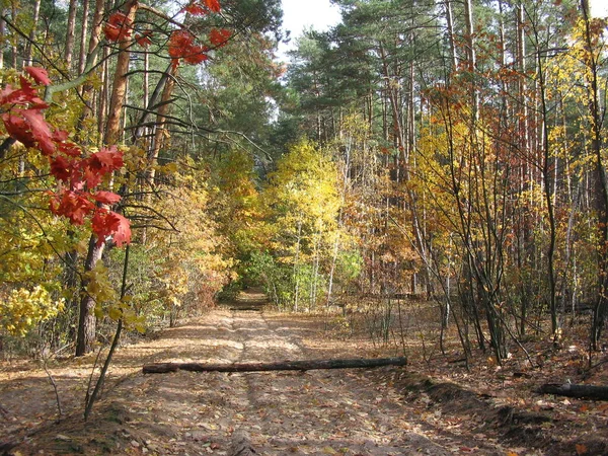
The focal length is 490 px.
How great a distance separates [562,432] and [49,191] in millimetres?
4414

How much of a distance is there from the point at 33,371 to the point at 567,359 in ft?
29.8

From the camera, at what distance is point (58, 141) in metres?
2.04

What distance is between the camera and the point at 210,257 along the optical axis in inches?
749

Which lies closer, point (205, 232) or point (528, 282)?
point (528, 282)

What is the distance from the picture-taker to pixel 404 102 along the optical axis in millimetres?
31375

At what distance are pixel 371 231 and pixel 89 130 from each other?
14.9 meters

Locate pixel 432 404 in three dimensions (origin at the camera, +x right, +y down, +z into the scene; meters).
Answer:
(1.59, 2.19, 6.04)

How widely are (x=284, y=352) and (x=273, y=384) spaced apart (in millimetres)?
4009

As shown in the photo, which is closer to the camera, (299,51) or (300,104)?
(300,104)

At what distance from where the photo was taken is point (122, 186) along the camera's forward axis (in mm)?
5941

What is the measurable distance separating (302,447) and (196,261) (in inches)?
557

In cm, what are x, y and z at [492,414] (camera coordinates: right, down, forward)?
(196, 194, 505)

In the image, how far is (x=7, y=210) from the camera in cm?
568

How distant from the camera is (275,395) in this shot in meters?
6.84

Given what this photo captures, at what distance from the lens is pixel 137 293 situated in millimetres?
12953

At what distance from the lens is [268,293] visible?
2684 centimetres

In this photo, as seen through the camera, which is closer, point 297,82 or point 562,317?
point 562,317

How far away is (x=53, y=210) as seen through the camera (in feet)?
7.38

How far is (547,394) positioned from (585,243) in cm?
407

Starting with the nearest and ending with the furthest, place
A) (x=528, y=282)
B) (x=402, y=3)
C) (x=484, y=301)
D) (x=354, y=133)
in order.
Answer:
(x=484, y=301)
(x=528, y=282)
(x=402, y=3)
(x=354, y=133)

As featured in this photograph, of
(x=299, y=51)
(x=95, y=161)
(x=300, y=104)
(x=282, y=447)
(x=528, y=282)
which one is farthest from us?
(x=299, y=51)

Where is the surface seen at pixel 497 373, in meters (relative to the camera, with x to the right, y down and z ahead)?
(2.75, 2.07, 6.94)
